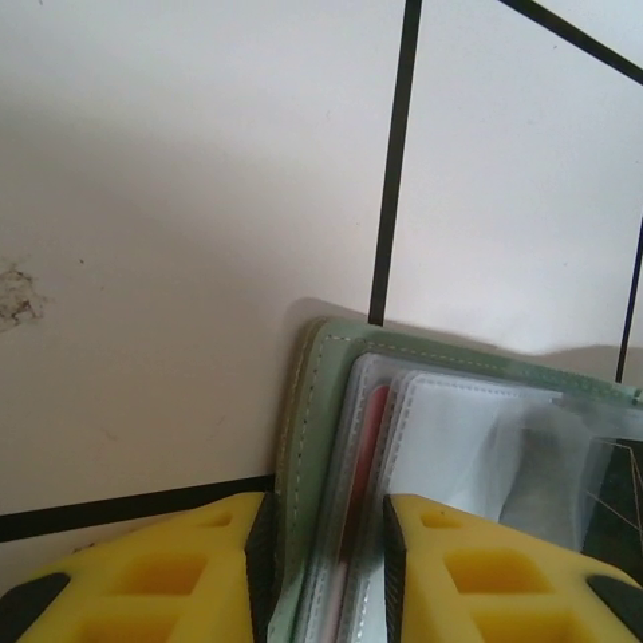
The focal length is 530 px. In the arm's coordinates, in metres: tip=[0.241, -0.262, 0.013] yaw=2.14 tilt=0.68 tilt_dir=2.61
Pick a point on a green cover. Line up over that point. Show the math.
Green cover: at (319, 389)
Where the gripper would land: (325, 516)
Error right in the picture ≈ 0.002 m
Error up in the picture ≈ 0.023 m
Picture right, in the arm's axes = (cos(yaw), sin(yaw)) = (cos(2.14), sin(2.14)) = (-0.539, 0.842)
Picture up, in the arm's axes = (-sin(yaw), cos(yaw)) = (-0.842, -0.539)
Move = error right × picture right + error up × picture up = 0.002 × (-0.539, 0.842) + 0.023 × (-0.842, -0.539) = (-0.020, -0.011) m
New position = tip + move = (0.241, -0.262) + (-0.020, -0.011) = (0.221, -0.273) m
Distance to move = √((-0.020)² + (-0.011)²) = 0.023 m
Lined up before moving (within 0.02 m)? 0.023 ≥ 0.02, so no
